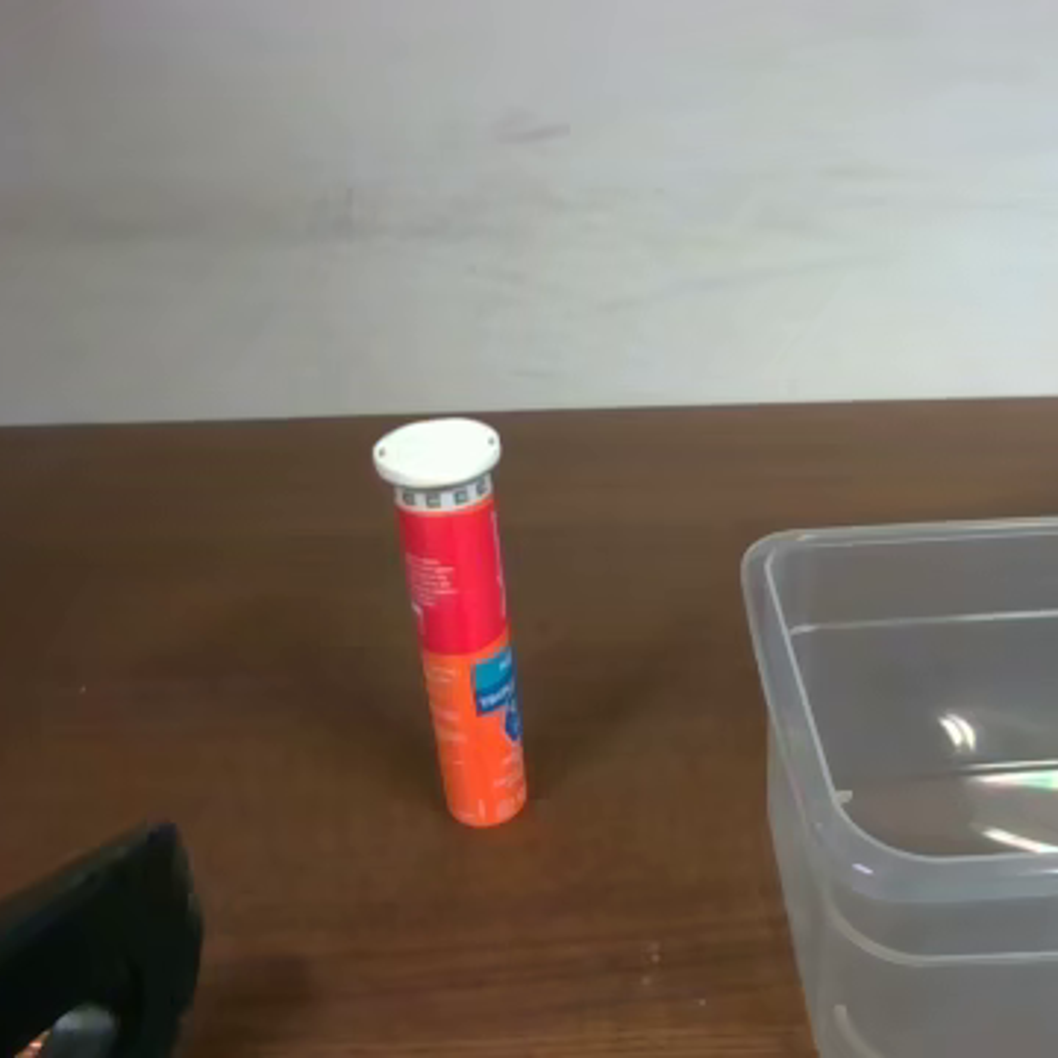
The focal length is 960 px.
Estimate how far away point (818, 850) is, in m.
0.197
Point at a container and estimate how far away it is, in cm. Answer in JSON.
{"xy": [1038, 677], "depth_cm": 32.3}
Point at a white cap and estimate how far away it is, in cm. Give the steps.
Pixel: (433, 454)
Opposite edges: (374, 452), (498, 452)
Size in the image = 498 - 374 = 124 px
True size ≈ 3.4 cm
Distance = focal length * true size / size in the image = 960 * 3.4 / 124 = 26.3 cm
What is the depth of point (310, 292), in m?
0.587
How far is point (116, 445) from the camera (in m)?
0.585
